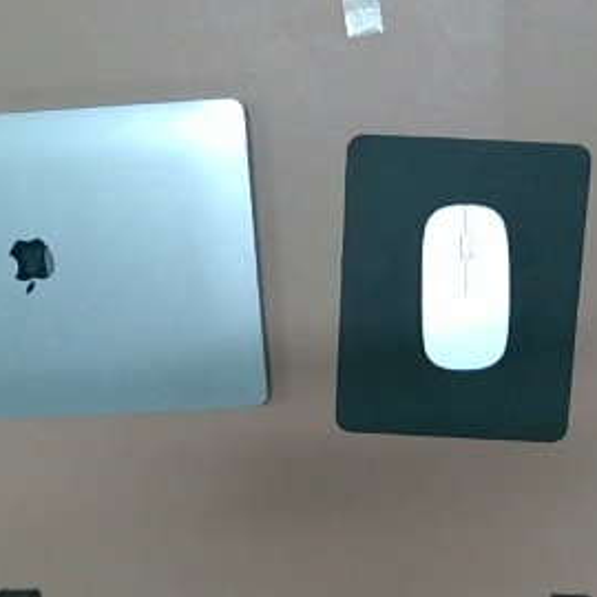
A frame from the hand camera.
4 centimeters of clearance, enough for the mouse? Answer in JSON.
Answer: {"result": false}
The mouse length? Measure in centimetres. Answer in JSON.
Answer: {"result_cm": 11.5}
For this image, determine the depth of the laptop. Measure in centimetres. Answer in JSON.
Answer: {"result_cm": 58.8}
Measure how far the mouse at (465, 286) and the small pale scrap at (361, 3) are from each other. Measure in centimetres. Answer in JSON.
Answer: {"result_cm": 20.1}
